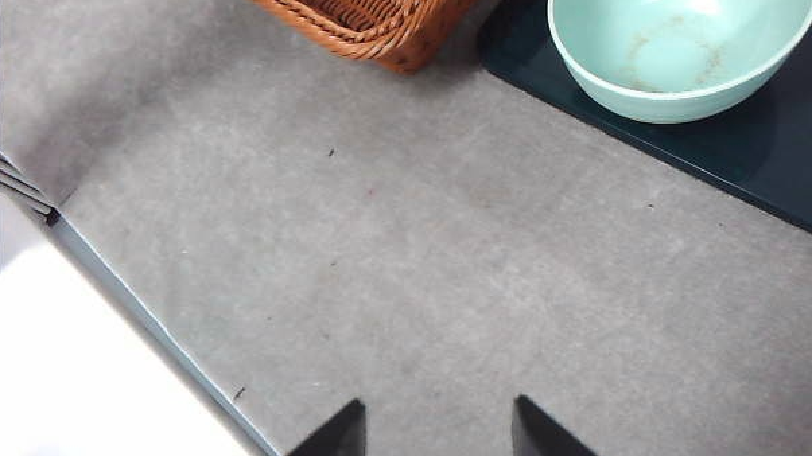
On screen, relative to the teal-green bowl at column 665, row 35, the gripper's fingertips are lower.
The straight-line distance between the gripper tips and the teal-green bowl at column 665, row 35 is 12in.
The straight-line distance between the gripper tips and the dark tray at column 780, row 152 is 10in.
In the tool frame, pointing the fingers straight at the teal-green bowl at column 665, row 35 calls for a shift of 5in to the right and 3in up.
